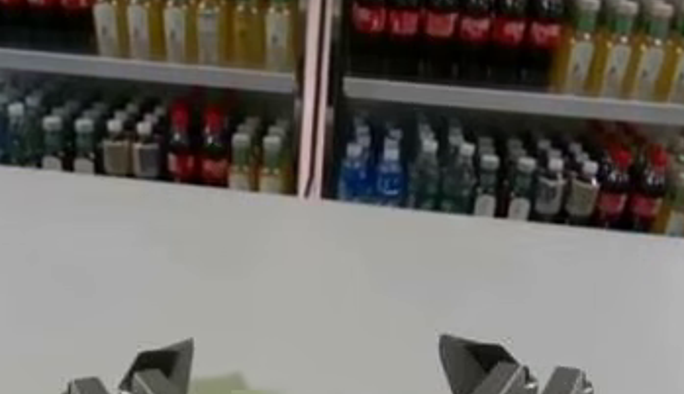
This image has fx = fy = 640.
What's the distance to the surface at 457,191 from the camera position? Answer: 145.2 centimetres
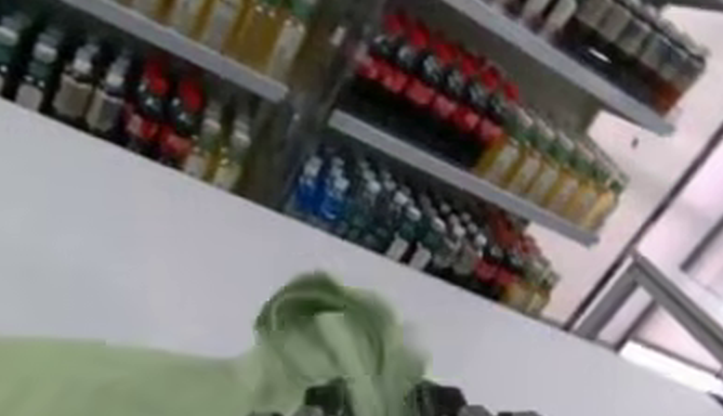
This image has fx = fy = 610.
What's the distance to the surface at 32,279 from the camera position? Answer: 35.9 centimetres
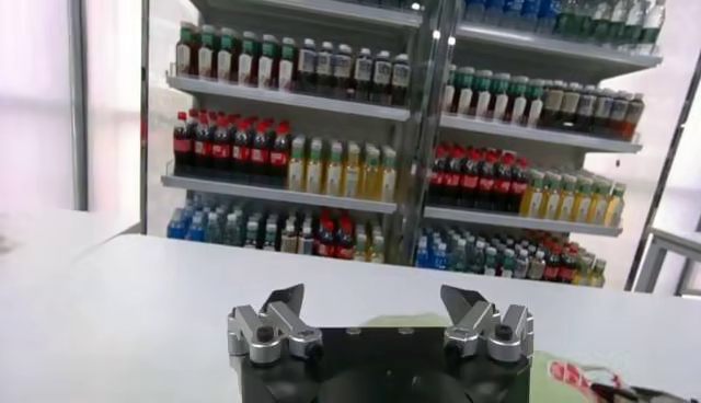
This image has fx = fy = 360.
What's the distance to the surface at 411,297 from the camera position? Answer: 52.5 centimetres
